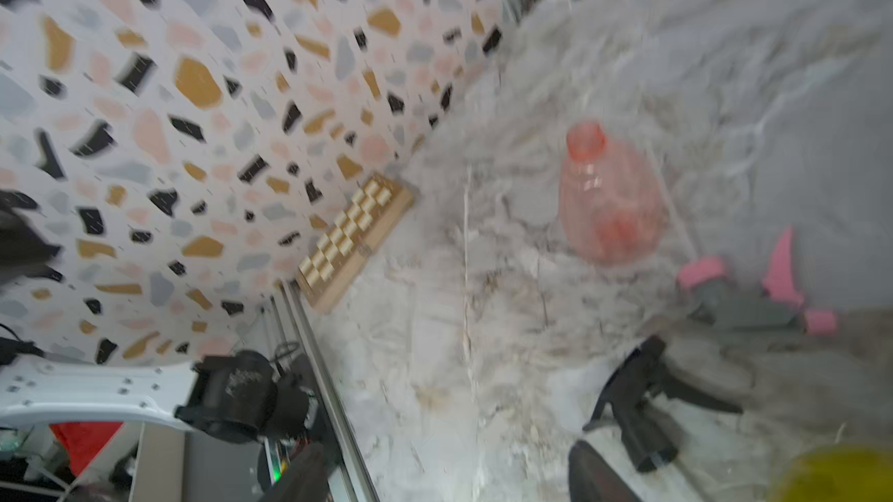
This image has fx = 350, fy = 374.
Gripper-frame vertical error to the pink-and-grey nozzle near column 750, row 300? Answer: 0.049 metres down
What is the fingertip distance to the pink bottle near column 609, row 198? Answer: Roughly 0.259 metres
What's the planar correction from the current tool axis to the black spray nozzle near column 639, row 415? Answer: 0.144 metres right, 0.123 metres down
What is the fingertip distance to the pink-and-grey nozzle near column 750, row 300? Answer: Roughly 0.277 metres
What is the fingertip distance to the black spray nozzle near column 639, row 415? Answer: Roughly 0.226 metres
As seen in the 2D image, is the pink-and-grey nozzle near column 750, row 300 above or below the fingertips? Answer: Above
